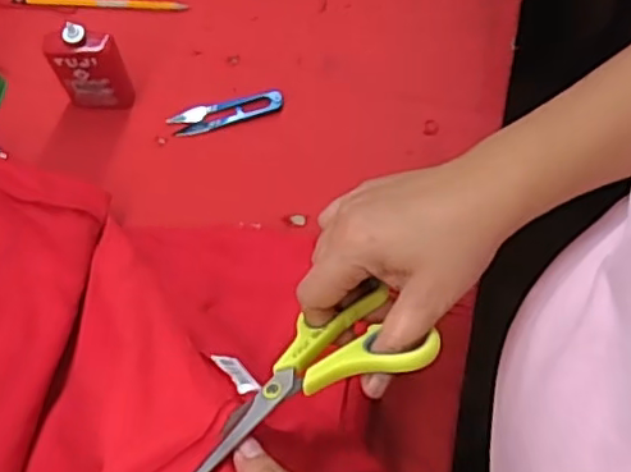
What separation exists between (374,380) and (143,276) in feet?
0.636

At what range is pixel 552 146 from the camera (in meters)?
0.417

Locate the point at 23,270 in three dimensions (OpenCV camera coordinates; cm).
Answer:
(-21.4, 2.3, 52.5)

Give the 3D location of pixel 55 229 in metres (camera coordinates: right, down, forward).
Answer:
(-0.196, -0.006, 0.536)

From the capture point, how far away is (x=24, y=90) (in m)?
0.669

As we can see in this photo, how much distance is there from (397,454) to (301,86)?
12.43 inches

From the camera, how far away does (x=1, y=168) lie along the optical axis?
53.1 cm

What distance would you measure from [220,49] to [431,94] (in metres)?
0.204

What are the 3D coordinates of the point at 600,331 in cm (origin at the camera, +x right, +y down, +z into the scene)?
(13.3, 4.2, 35.6)

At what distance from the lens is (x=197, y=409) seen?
16.72 inches

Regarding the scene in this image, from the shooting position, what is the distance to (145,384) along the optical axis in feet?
1.439

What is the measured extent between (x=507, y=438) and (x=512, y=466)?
0.015 m

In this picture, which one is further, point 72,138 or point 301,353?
point 72,138

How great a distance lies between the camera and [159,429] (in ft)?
1.335

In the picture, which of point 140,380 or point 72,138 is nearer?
point 140,380

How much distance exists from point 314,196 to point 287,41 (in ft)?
0.509

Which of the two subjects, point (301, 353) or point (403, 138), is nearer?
point (301, 353)

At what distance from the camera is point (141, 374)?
446 mm

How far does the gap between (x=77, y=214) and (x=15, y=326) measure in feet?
0.296

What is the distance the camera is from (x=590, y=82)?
43.2 centimetres

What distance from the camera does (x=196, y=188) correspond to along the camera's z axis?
619 millimetres
